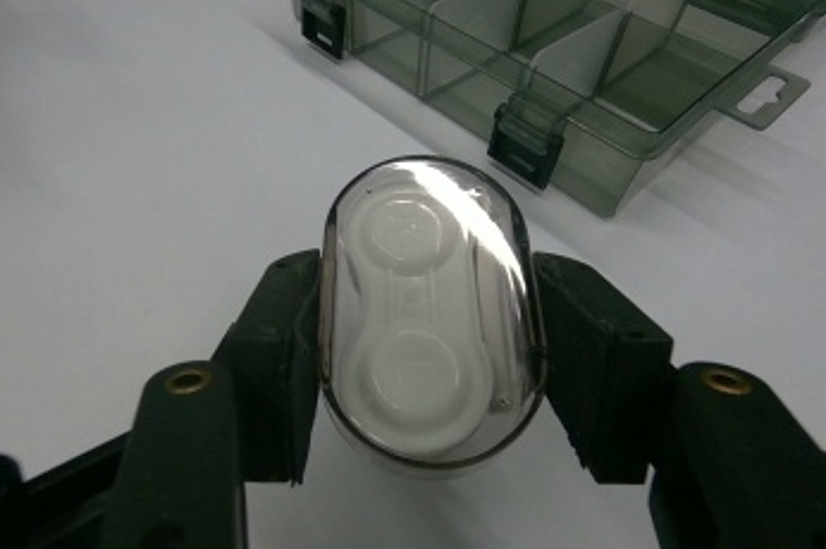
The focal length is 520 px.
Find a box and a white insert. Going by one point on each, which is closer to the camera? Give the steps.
Box: pixel (581, 72), depth ≈ 20.7 cm
White insert: pixel (428, 304), depth ≈ 8.0 cm
Comparison: 8.0 < 20.7
Closer: white insert
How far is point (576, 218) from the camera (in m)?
0.190
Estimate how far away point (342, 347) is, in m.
0.080
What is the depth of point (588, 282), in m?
0.086
